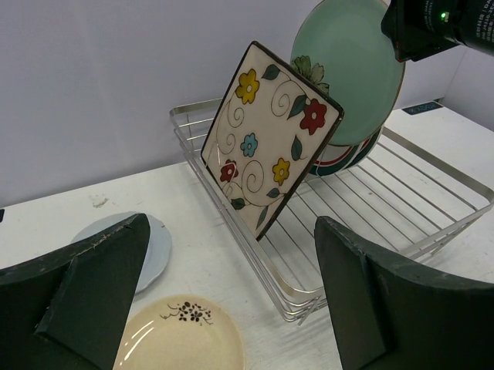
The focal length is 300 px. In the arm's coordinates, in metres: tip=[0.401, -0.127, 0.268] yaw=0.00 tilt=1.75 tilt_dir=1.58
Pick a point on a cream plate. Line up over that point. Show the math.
Cream plate: at (182, 331)
Spot straight below the gripper: below the picture
Gap right in the picture ≈ -0.065 m
Gap up in the picture ≈ 0.056 m
Picture right, in the arm's axes = (cos(yaw), sin(yaw)) = (cos(0.00), sin(0.00)) = (1.000, 0.000)
Picture up, in the arm's axes = (-sin(yaw), cos(yaw)) = (0.000, 1.000)
Move = gap right · picture right + gap up · picture up = -0.065 · (1.000, 0.000) + 0.056 · (0.000, 1.000) = (-0.065, 0.056) m
Goal = tip + move = (0.401, -0.127) + (-0.065, 0.056) = (0.336, -0.071) m
Length of the move = √((-0.065)² + 0.056²) = 0.086 m
Lined up to begin with (within 0.02 m)? 0.086 ≥ 0.02, so no
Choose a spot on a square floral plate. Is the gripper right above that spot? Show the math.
Square floral plate: at (275, 122)
Spot straight below the gripper: below the picture
Gap right in the picture ≈ 0.046 m
Gap up in the picture ≈ 0.255 m
Picture right, in the arm's axes = (cos(yaw), sin(yaw)) = (cos(0.00), sin(0.00)) = (1.000, 0.000)
Picture up, in the arm's axes = (-sin(yaw), cos(yaw)) = (0.000, 1.000)
Move = gap right · picture right + gap up · picture up = 0.046 · (1.000, 0.000) + 0.255 · (0.000, 1.000) = (0.046, 0.255) m
Goal = tip + move = (0.401, -0.127) + (0.046, 0.255) = (0.447, 0.128) m
Length of the move = √(0.046² + 0.255²) = 0.259 m
Lined up (within 0.02 m)? 0.259 ≥ 0.02, so no
